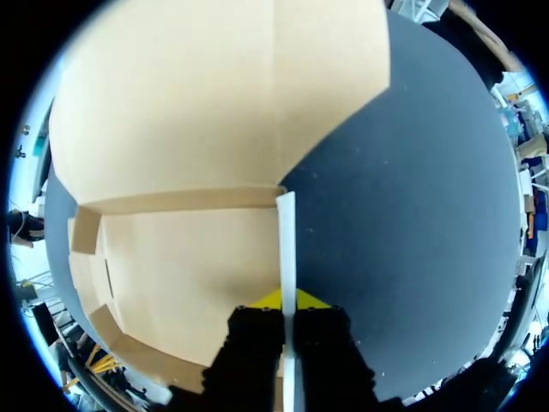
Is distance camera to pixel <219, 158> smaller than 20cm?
yes

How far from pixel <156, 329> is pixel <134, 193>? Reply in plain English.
About 12.6cm apart.

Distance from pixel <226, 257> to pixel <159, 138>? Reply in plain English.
~11.7cm

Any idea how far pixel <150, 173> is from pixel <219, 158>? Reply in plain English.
About 6.7cm.

